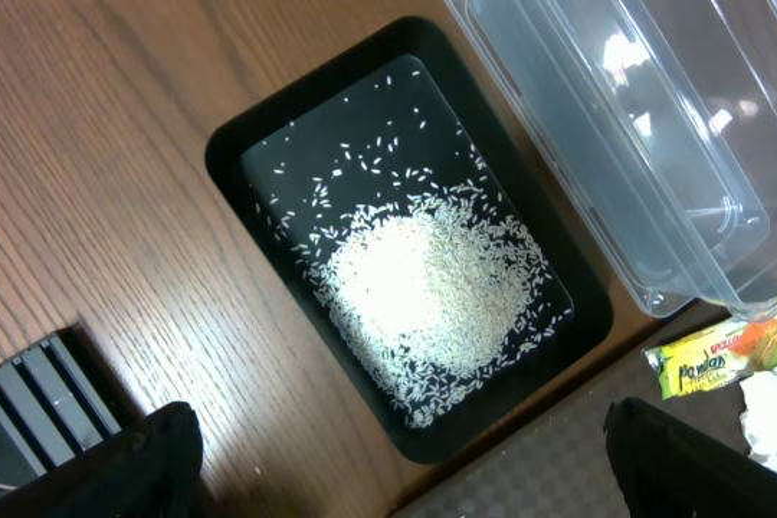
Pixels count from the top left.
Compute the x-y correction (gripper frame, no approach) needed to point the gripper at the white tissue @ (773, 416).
305 mm to the right and 209 mm down.

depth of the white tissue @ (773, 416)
378 mm.

